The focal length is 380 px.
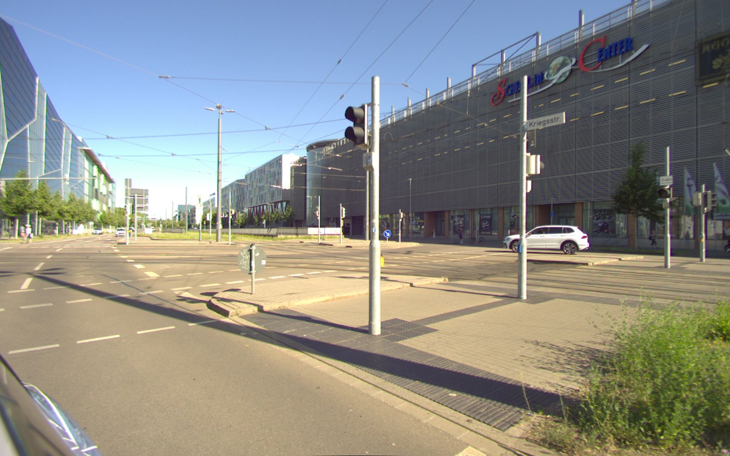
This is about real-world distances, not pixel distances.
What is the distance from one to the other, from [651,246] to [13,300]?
41039mm

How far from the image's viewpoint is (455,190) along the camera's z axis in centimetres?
5817

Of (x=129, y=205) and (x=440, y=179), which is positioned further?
(x=440, y=179)

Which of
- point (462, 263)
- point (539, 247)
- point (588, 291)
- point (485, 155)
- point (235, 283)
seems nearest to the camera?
point (588, 291)

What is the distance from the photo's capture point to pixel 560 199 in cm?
4332

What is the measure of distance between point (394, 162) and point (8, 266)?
6309cm

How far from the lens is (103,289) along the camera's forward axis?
9.33 metres

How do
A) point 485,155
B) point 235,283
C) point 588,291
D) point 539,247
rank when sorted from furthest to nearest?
point 485,155 > point 539,247 > point 235,283 > point 588,291

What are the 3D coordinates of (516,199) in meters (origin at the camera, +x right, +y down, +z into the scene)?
(20.16, -3.38, 48.69)

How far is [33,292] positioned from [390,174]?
68.1 m

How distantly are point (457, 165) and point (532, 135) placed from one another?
172ft

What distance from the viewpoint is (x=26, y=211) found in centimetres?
3831

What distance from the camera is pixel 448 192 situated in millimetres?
59744

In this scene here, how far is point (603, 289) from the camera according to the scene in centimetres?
909

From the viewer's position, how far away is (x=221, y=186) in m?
36.2

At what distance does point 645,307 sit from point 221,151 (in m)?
35.7

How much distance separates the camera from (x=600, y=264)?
51.3ft

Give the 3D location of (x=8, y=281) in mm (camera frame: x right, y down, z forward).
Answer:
(-10077, 1519, 10903)

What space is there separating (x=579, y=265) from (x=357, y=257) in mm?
10373

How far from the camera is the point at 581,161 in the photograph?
41667 millimetres

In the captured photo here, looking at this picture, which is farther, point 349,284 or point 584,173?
point 584,173

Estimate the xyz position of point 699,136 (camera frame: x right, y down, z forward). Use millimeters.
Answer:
(29091, -7460, 32412)

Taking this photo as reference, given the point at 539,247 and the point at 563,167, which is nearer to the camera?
the point at 539,247
